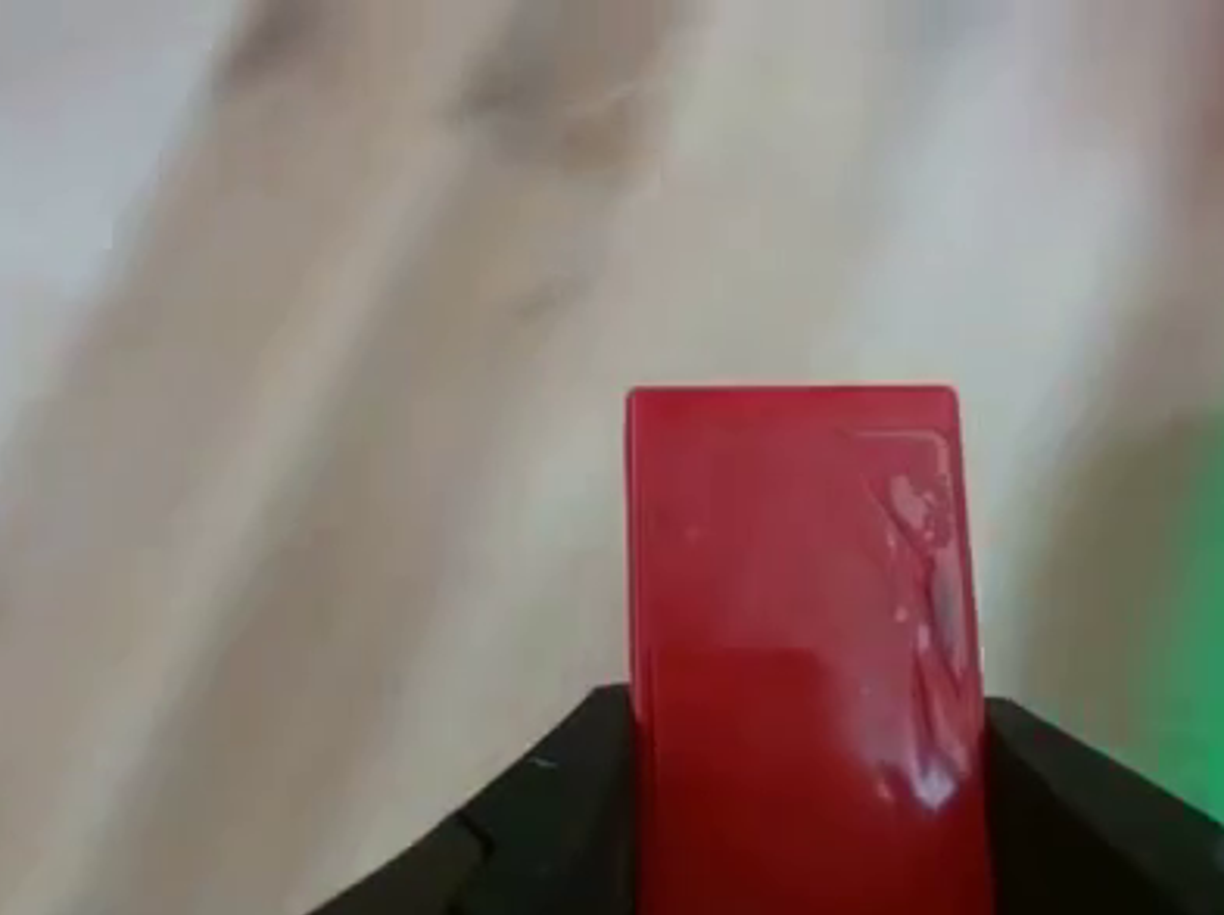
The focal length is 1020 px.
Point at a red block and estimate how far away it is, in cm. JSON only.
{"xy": [817, 885], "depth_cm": 9.1}
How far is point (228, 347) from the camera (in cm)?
18.8
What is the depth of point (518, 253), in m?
0.195
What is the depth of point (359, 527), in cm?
18.4
